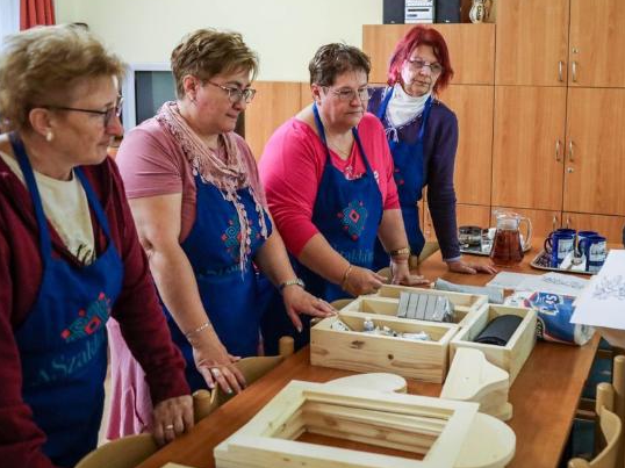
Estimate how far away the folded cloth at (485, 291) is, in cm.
229.1
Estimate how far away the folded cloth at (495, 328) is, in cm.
191.4
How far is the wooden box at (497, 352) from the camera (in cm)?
185.3
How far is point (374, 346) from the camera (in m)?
1.804
